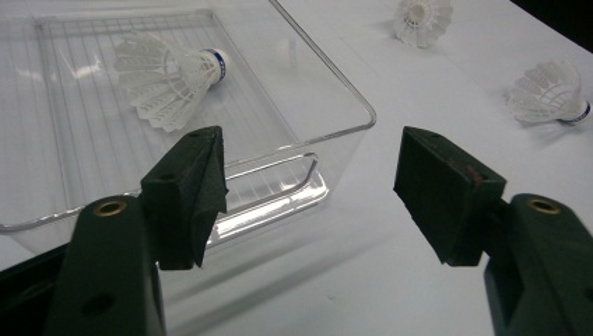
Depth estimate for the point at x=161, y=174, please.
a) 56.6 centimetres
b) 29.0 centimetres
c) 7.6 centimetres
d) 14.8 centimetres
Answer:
c) 7.6 centimetres
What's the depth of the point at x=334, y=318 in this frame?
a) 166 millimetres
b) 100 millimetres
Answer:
a) 166 millimetres
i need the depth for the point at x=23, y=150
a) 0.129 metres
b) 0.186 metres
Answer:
b) 0.186 metres
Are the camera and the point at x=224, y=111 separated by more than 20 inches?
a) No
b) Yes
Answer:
a) No
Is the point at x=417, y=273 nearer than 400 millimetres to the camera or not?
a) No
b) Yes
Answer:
b) Yes
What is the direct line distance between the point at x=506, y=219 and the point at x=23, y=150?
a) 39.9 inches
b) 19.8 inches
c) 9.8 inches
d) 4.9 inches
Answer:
c) 9.8 inches
